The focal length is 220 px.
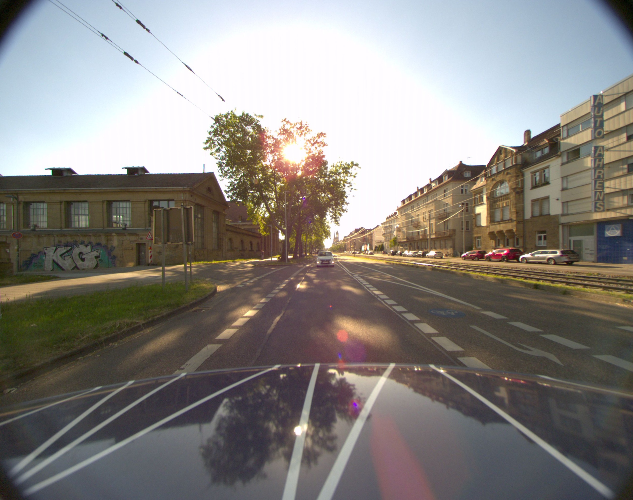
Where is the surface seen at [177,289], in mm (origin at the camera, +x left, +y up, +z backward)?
(5332, -1425, -8448)

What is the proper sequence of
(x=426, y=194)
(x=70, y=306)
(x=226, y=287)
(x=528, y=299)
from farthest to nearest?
(x=426, y=194), (x=226, y=287), (x=528, y=299), (x=70, y=306)

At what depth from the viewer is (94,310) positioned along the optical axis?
547 centimetres

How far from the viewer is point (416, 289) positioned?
860cm

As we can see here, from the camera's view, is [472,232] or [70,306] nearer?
[70,306]

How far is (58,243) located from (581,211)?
4985 centimetres

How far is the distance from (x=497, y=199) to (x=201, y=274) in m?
39.2

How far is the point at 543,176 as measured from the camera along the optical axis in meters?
26.7

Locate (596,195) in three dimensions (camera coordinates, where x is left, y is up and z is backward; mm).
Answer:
(-25656, 5270, -20467)

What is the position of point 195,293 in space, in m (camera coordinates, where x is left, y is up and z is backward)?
(4.37, -1.46, -7.94)

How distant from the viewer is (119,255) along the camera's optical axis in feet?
63.5

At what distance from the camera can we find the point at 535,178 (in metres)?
27.7

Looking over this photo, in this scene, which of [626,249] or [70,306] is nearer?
[70,306]

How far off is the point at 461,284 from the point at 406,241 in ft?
209

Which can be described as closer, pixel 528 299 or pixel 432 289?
pixel 528 299

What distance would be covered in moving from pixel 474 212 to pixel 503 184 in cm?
589

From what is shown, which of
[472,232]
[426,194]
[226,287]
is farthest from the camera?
[426,194]

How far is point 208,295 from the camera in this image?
25.5 ft

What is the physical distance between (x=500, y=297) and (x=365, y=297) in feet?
13.6

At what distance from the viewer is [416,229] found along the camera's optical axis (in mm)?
61657

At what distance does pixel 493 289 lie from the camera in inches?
321

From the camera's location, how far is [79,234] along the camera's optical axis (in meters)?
19.2

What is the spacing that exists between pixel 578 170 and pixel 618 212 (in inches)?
224
